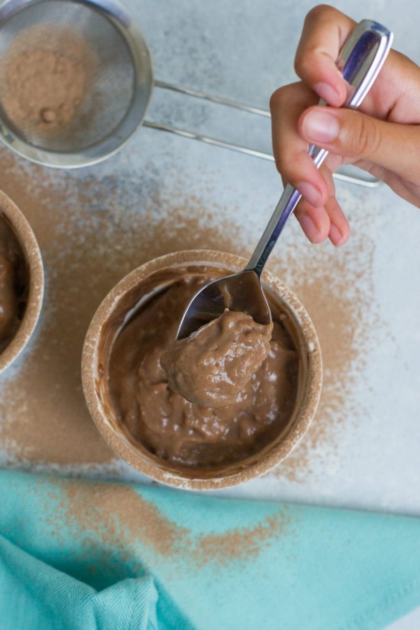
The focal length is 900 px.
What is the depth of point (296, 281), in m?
0.384
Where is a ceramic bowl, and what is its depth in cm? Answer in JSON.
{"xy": [129, 305], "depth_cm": 35.0}
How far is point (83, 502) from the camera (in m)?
0.365
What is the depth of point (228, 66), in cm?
39.2
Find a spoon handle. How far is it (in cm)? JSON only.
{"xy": [358, 82], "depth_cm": 30.0}
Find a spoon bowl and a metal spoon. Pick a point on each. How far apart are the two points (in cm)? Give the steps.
Spoon bowl: at (227, 298), depth ≈ 33.1 cm
Metal spoon: at (247, 281), depth ≈ 33.1 cm
Gap in the image plane ≈ 1.0 cm
Depth gap = 33.1 - 33.1 = 0.0 cm
Total distance = sqrt(gap in the image plane^2 + depth gap^2) = sqrt(1.0^2 + 0.0^2) = 1.0 cm
